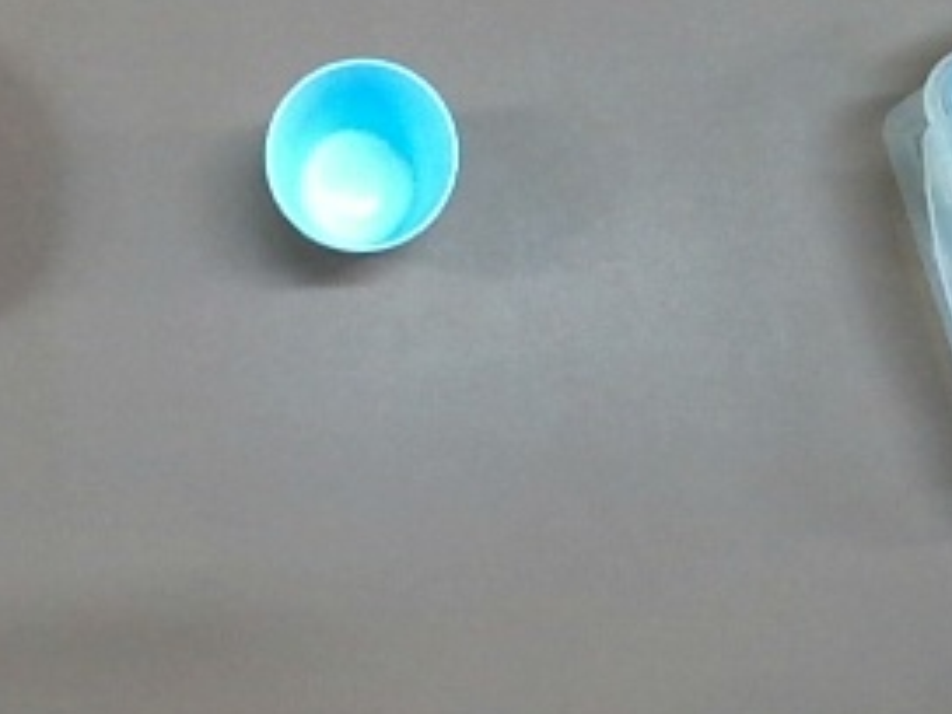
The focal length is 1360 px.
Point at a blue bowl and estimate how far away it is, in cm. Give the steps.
Position in the image: (358, 152)
Edge pixels: (267, 155), (456, 155)
Size in pixels = 456 - 267 = 189 px
True size ≈ 8.0 cm
Depth = focal length * true size / size in pixels = 1360 * 8.0 / 189 = 57.6 cm
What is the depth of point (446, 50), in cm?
61.3
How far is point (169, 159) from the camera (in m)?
0.617
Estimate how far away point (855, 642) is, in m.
0.627
